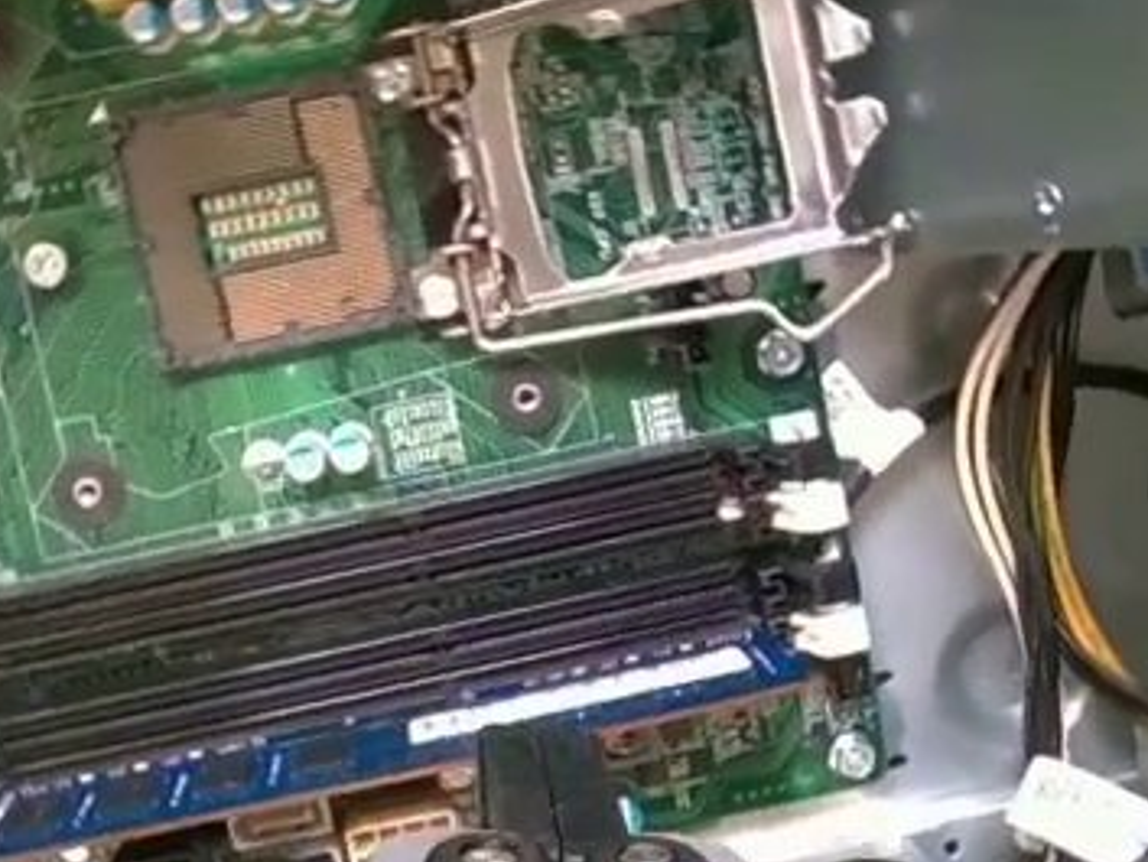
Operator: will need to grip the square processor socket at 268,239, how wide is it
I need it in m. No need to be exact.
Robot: 0.04 m
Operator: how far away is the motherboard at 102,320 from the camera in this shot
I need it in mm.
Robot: 213 mm
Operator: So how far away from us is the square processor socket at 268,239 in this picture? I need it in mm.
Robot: 212 mm
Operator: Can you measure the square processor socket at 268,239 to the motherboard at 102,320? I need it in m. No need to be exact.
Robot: 0.03 m
